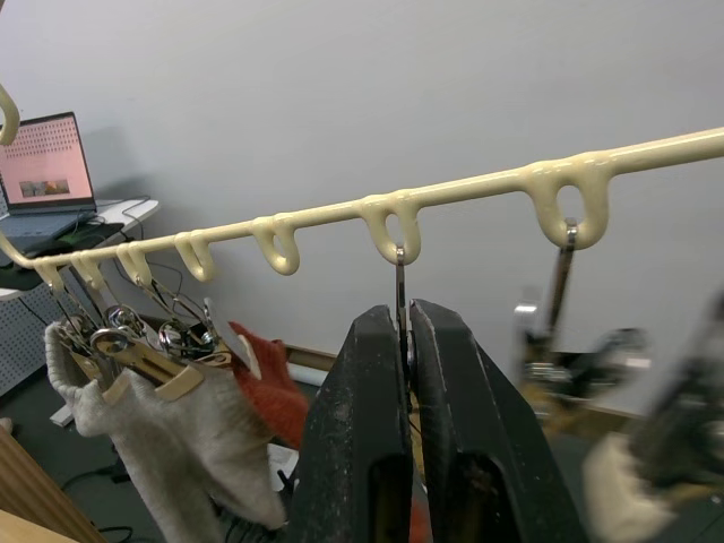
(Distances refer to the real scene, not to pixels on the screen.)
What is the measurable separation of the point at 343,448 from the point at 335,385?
0.043 feet

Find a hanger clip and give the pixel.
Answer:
(398, 283)

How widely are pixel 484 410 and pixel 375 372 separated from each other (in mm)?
18

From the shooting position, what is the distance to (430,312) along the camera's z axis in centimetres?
9.1

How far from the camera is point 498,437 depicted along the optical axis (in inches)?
2.48

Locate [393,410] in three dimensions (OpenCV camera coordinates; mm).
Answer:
(5, 21, 66)

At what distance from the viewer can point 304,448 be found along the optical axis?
0.209 feet

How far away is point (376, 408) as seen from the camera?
6.6cm

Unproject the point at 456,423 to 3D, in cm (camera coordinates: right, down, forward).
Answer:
(1.4, 2.2, 6.4)

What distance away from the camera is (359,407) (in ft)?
0.216

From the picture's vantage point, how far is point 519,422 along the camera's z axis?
66mm

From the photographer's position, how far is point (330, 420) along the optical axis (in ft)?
0.217

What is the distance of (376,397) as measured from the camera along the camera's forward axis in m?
0.067
